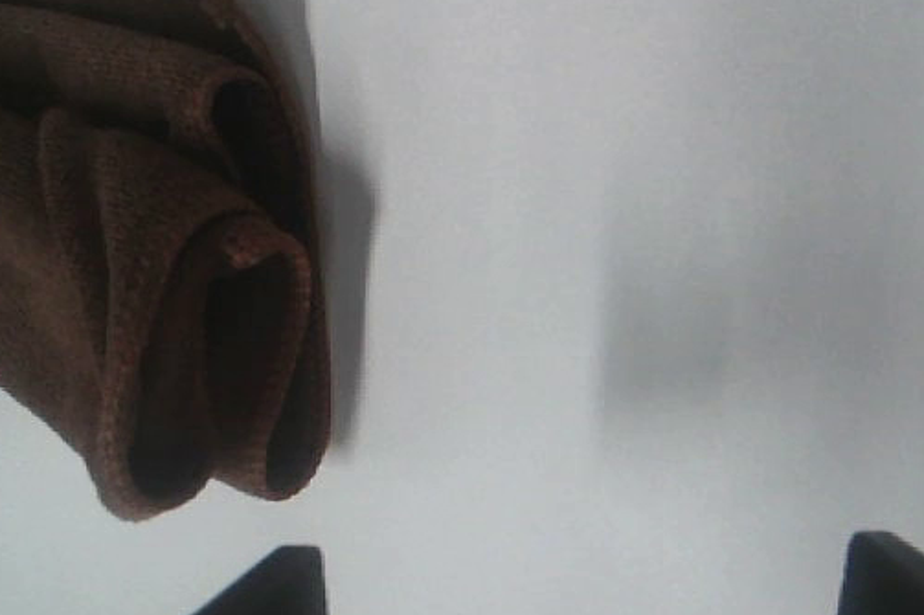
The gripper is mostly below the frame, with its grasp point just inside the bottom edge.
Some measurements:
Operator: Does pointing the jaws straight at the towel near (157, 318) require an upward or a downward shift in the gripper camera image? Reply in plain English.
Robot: To aim directly at the towel near (157, 318), the end effector must shift, in its own camera frame, up.
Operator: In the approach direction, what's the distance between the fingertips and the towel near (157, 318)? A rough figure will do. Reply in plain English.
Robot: Counting only the direction the gripper points, the towel near (157, 318) is ahead of the jaw tips by 5cm.
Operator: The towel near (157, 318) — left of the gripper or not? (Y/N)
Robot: Y
